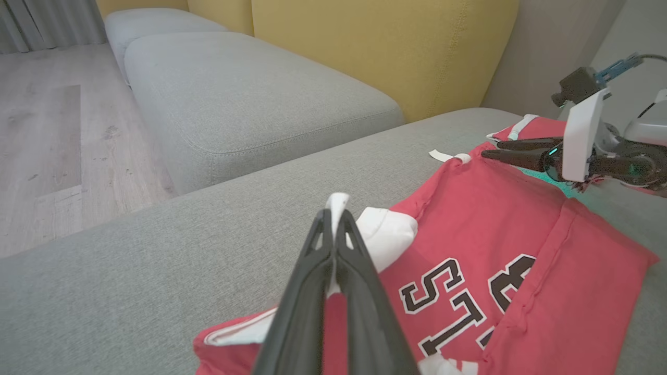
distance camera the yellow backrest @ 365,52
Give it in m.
It's about 0.771 m away.
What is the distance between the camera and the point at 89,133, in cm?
Around 107.2 cm.
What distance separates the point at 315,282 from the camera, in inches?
That's 2.8 in.
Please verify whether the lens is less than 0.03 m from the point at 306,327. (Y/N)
N
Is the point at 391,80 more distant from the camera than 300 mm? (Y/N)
Y
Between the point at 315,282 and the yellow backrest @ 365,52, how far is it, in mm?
851 mm or so.
